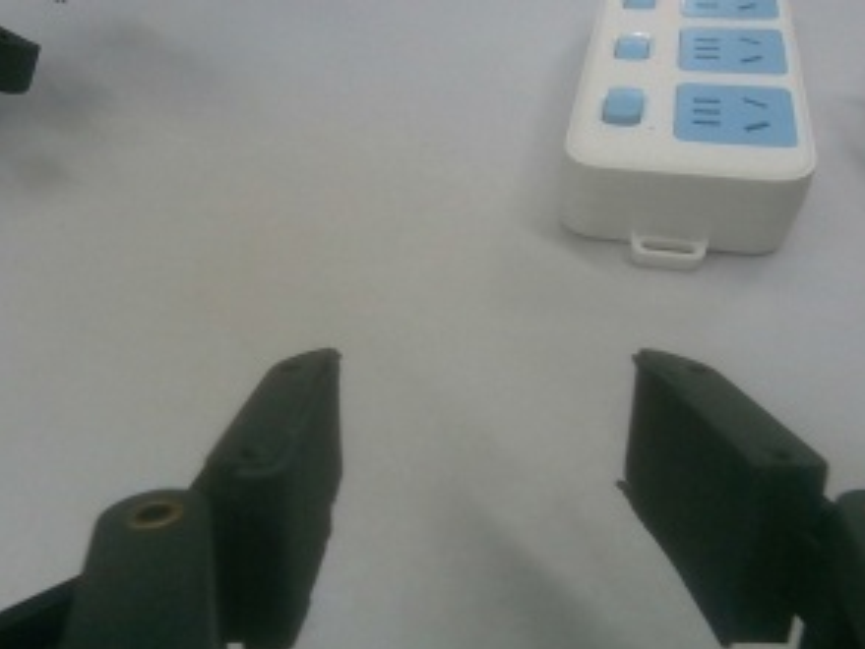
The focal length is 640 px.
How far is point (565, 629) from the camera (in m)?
0.129
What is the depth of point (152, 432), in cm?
16.9
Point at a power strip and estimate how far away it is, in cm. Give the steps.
Location: (692, 125)
Endpoints: (568, 134), (810, 134)
Size in pixels = 810 - 568 = 242 px
Actual size: about 6.9 cm
Depth = focal length * actual size / size in pixels = 640 * 6.9 / 242 = 18.2 cm
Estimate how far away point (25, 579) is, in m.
0.145
